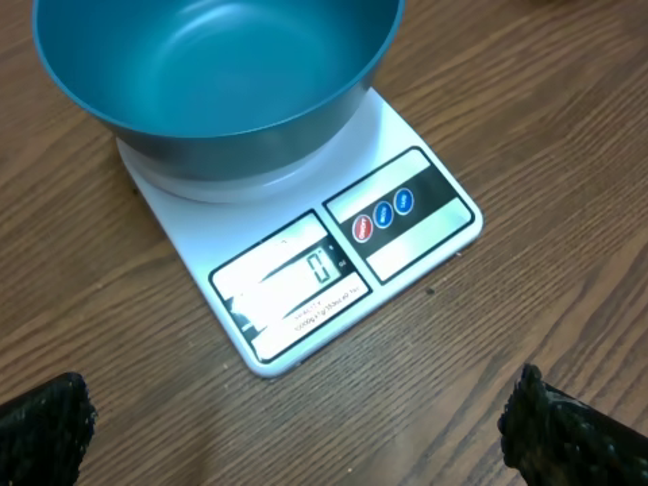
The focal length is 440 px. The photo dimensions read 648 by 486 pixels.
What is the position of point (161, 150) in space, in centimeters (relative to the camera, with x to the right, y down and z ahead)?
(-6.8, -3.9, 18.1)

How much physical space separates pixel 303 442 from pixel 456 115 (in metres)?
0.222

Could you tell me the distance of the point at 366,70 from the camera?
0.572ft

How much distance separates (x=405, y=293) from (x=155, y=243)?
148mm

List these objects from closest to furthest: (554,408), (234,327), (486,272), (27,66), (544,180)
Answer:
(554,408), (234,327), (486,272), (544,180), (27,66)

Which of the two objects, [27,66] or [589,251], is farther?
[27,66]

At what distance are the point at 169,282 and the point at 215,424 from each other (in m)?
0.082

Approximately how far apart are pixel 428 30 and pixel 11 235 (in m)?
0.314

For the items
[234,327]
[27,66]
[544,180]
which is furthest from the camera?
[27,66]

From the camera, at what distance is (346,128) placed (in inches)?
10.24

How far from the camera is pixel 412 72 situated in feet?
1.012

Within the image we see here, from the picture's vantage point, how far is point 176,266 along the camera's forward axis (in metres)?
0.251

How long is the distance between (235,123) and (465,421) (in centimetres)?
20.1

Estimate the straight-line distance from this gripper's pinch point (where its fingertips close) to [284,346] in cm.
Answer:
12.6

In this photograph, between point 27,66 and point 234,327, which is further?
point 27,66

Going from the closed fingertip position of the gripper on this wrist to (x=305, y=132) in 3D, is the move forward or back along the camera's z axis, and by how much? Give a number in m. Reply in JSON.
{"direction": "forward", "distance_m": 0.092}

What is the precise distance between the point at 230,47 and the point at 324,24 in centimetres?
5.9

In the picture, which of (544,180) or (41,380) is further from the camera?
(544,180)

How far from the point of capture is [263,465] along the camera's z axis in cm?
21.2

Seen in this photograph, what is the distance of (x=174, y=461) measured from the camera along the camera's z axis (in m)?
0.211

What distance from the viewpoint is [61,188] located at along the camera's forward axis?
0.889ft

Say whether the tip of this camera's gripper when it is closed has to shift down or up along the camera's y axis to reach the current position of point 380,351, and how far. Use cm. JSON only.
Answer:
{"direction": "down", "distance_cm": 2.4}

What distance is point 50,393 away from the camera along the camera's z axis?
8.0cm

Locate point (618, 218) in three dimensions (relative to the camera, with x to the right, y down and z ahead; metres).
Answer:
(0.175, -0.015, 0.265)

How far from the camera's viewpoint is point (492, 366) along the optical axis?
231mm

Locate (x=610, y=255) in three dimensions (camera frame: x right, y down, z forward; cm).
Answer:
(16.4, 0.7, 25.6)

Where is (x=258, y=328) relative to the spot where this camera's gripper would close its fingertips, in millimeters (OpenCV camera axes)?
(-28, 9, 125)
